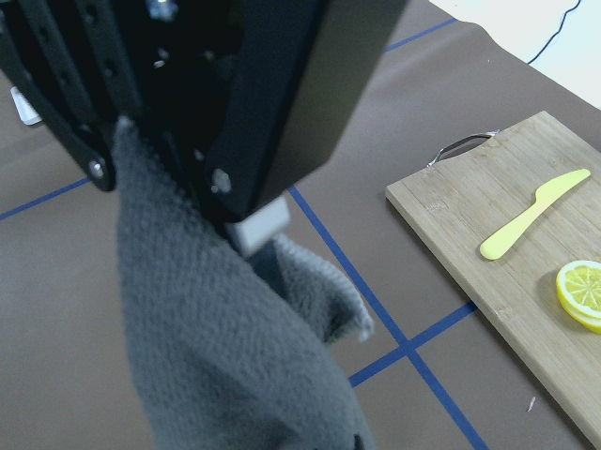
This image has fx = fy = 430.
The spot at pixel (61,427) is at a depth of 0.399m.
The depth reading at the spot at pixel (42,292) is 0.484m.
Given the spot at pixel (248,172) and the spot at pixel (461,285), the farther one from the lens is the spot at pixel (461,285).
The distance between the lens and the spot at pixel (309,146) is 0.098m.
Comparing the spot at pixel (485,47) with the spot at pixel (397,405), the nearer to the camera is the spot at pixel (397,405).
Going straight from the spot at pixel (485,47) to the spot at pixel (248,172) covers 0.686m.
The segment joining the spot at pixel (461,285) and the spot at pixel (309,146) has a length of 0.382m.
